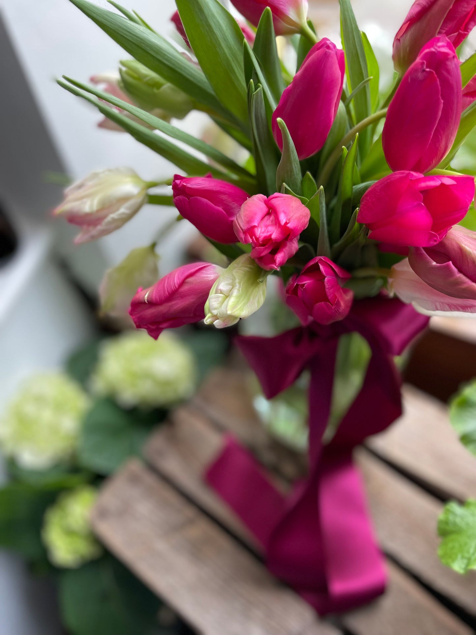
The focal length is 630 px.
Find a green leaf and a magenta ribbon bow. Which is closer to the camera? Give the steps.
Green leaf: pixel (165, 129), depth ~ 34.0 cm
Magenta ribbon bow: pixel (332, 483), depth ~ 51.4 cm
Depths: 34.0 < 51.4
Closer to the camera: green leaf
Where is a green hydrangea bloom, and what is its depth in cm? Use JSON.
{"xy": [145, 370], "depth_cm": 66.2}
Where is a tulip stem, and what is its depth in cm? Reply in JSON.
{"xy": [345, 143], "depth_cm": 33.1}
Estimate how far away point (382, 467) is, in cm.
56.3
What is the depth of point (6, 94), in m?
0.590
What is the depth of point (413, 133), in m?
0.292
